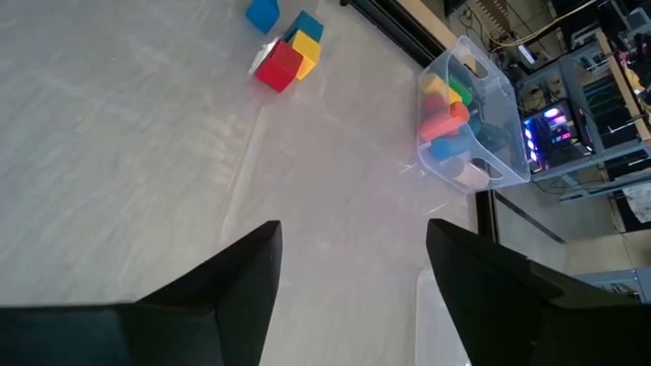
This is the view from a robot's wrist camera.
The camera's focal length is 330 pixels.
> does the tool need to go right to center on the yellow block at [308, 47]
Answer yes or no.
No
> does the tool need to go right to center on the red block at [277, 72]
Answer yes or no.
No
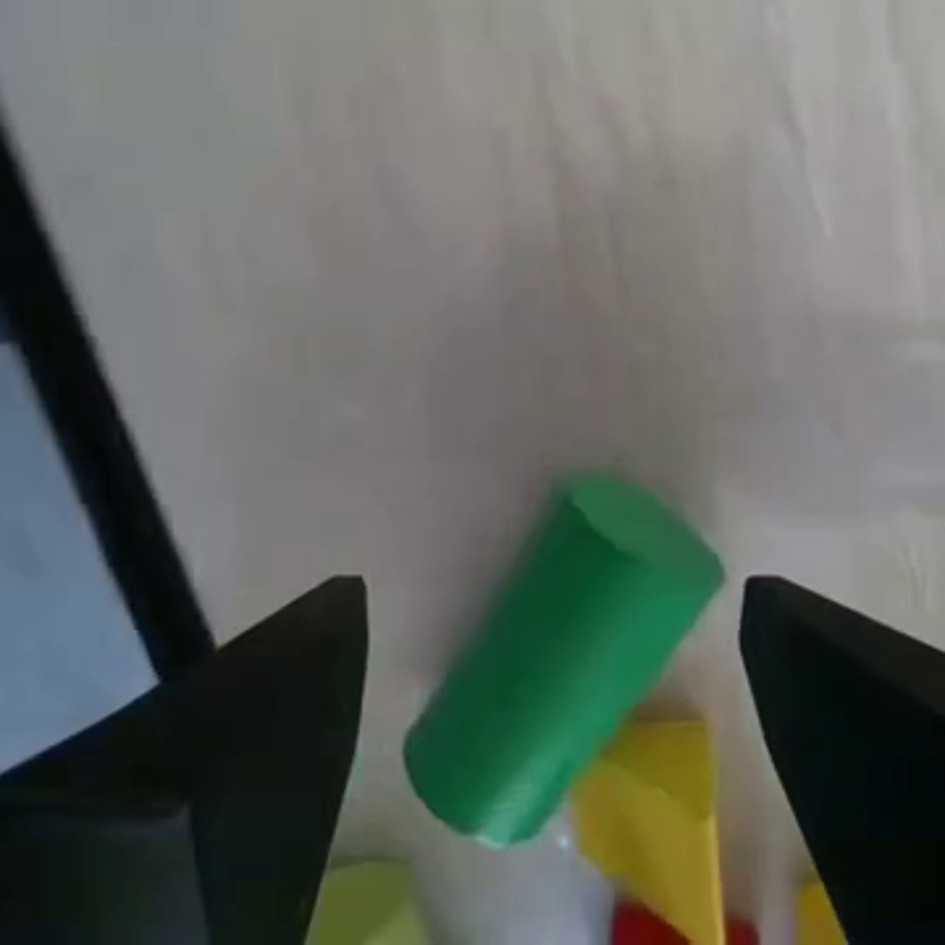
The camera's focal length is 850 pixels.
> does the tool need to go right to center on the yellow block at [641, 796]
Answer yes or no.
Yes
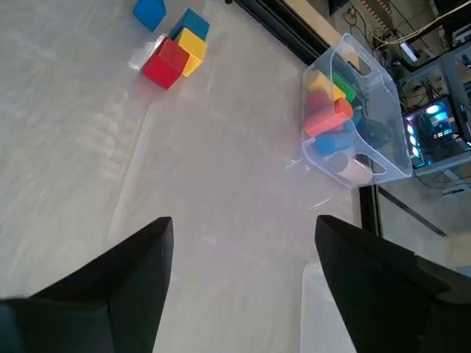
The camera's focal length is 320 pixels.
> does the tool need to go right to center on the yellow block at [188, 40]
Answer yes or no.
No
